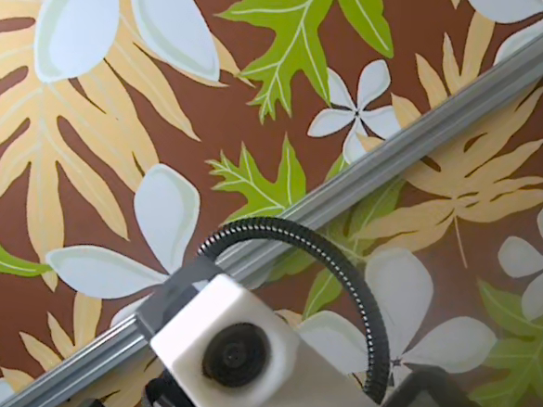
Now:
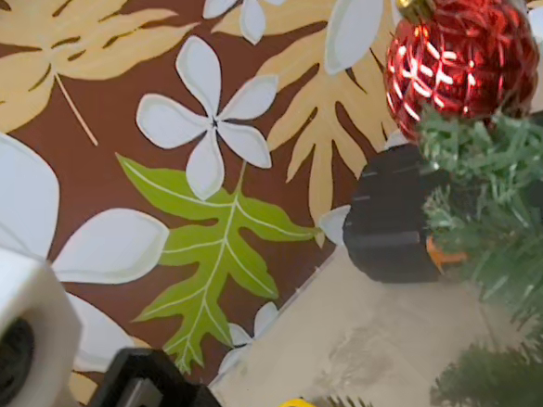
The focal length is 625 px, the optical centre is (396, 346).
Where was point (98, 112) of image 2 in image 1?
[474, 245]
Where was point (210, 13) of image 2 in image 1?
out of view
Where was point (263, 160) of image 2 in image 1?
out of view
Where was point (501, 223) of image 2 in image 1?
out of view
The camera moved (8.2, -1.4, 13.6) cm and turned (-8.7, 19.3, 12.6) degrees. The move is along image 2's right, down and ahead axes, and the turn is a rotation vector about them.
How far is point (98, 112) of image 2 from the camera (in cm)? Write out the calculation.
In image 1: (474, 245)
Lens distortion: small, but non-square pixels can throw off triangulation
Depth by eye ≈ 57.5 cm
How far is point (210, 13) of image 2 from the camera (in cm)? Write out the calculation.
In image 1: out of view, so can't triangulate
Depth by eye ≈ 60.0 cm
